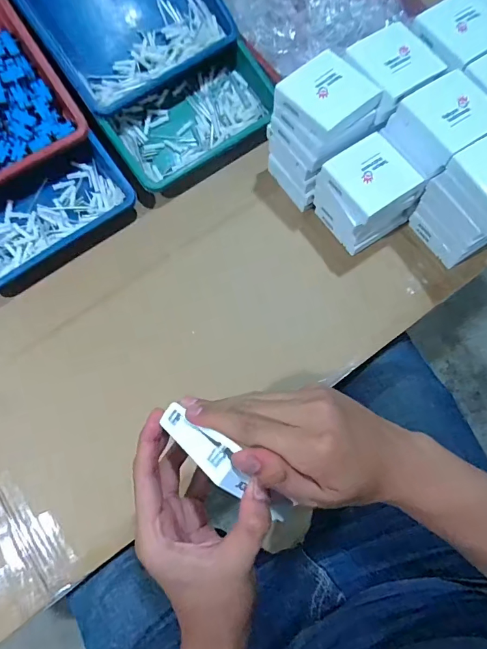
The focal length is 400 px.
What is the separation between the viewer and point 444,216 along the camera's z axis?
0.48m

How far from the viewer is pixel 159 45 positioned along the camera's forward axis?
55.4cm

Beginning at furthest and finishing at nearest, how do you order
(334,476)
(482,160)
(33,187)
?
1. (33,187)
2. (482,160)
3. (334,476)

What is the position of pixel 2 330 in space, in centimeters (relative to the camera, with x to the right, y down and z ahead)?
(-32.4, 0.8, 54.5)

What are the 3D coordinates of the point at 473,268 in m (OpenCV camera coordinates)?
(0.315, -0.076, 0.552)

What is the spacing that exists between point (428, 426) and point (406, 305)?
15.7 centimetres

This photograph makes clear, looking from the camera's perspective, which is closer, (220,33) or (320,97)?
(320,97)

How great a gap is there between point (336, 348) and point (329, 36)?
0.46m

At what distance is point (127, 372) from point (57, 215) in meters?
0.23

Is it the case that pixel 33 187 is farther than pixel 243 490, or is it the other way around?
pixel 33 187

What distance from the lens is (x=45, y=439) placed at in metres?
0.52

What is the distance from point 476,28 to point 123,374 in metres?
0.61

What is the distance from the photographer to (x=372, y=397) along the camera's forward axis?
0.51m

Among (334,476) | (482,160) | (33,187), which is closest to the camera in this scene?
(334,476)

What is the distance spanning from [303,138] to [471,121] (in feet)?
0.57

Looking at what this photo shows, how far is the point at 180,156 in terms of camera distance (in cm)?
57.3

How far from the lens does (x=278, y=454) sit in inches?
10.04

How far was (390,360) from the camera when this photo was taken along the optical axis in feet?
1.75

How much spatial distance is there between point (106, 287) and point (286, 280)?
0.845 feet

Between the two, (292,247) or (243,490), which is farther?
(292,247)

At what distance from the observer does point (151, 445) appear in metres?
0.30

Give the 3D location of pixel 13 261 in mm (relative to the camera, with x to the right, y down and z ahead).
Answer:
(-302, -83, 530)

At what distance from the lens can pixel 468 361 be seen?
1252mm
